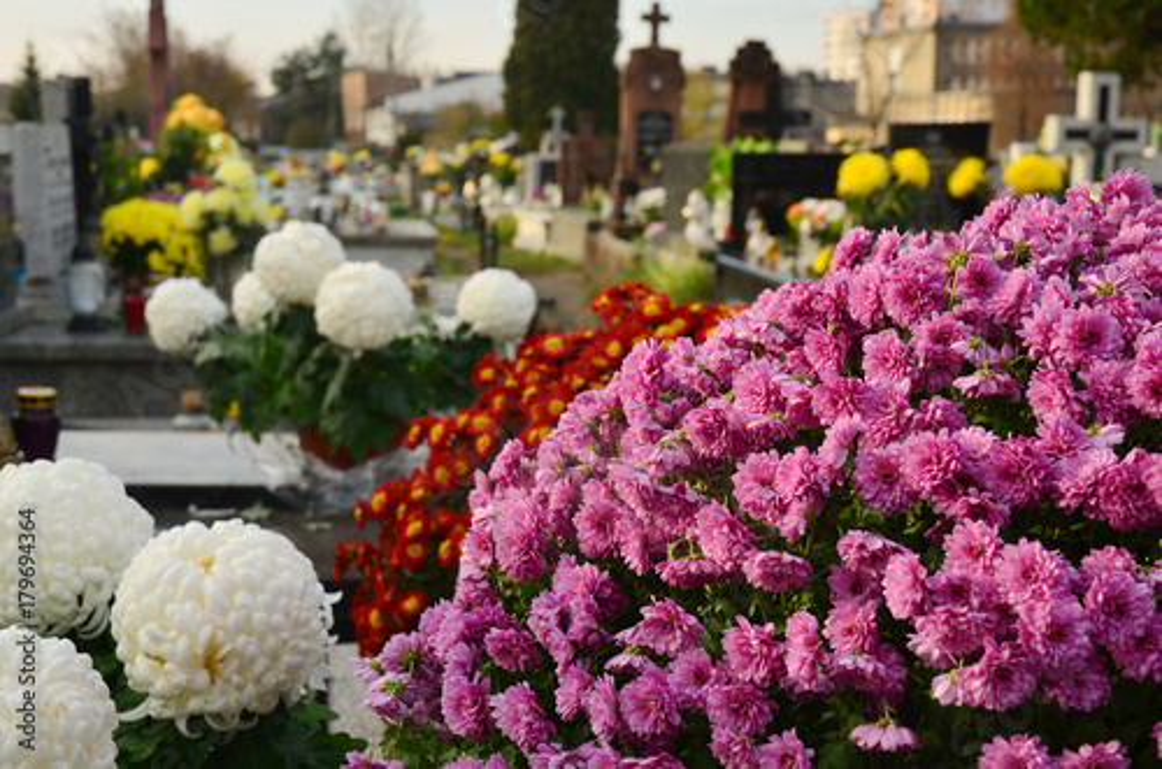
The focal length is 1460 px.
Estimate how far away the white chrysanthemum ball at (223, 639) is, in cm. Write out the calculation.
Opposite edges: (109, 620), (333, 620)
Actual size ≈ 29.4 cm
Apparent size = 333 - 109 = 224 px
Depth = focal length × actual size / apparent size = 1460 × 29.4 / 224 = 191.6 cm
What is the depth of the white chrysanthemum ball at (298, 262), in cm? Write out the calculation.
Opposite edges: (323, 225), (270, 295)
Actual size ≈ 28.7 cm
Apparent size = √((323 - 270)² + (295 - 225)²) = 88 px
Depth = focal length × actual size / apparent size = 1460 × 28.7 / 88 = 476.2 cm
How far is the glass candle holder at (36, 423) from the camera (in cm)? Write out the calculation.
Opposite edges: (35, 386), (37, 460)
Actual size ≈ 22.7 cm
Apparent size = √((37 - 35)² + (460 - 386)²) = 74 px
Depth = focal length × actual size / apparent size = 1460 × 22.7 / 74 = 447.9 cm
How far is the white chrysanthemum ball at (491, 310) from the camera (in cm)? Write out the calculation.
Opposite edges: (455, 305), (537, 305)
Actual size ≈ 27.3 cm
Apparent size = 537 - 455 = 82 px
Depth = focal length × actual size / apparent size = 1460 × 27.3 / 82 = 486.1 cm
